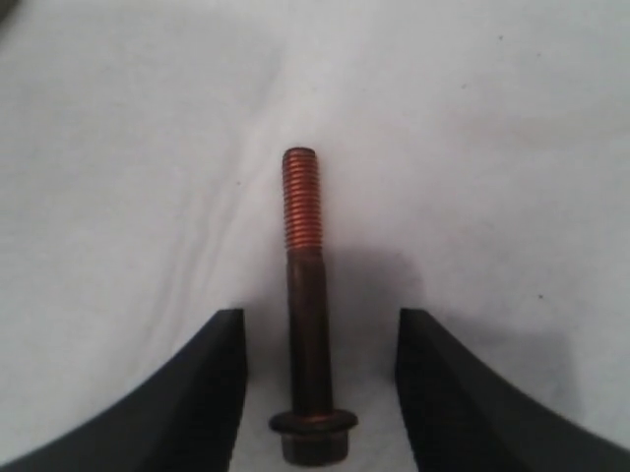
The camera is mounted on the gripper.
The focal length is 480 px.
the depth at the surface at (82, 92)? Reply in plain English.

The distance from the camera to the surface at (82, 92) comes out to 0.122 metres.

In this picture, how far from the camera is the surface at (365, 172)? Reply in plain English.

The range from the camera to the surface at (365, 172) is 0.120 metres.

Estimate depth: the surface at (493, 323). Reply in plain English.

The depth at the surface at (493, 323) is 0.116 metres.

